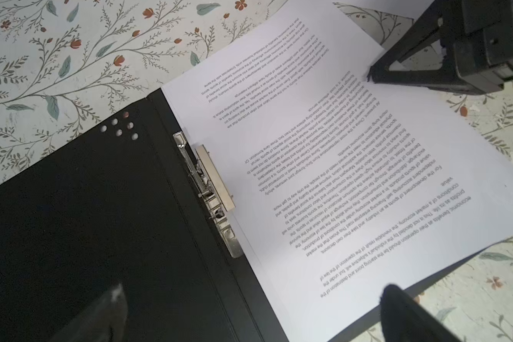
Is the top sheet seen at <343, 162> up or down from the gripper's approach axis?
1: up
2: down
2
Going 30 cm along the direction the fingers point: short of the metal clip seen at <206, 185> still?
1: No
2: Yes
1
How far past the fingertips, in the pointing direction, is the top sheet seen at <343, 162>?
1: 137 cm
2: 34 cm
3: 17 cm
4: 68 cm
3
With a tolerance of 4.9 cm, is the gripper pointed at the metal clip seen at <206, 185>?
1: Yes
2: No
2
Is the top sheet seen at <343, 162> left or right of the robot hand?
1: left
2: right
2
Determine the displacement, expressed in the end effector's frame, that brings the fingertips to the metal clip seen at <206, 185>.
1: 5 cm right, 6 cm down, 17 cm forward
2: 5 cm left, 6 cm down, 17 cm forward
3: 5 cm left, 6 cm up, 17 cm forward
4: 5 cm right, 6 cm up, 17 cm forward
2
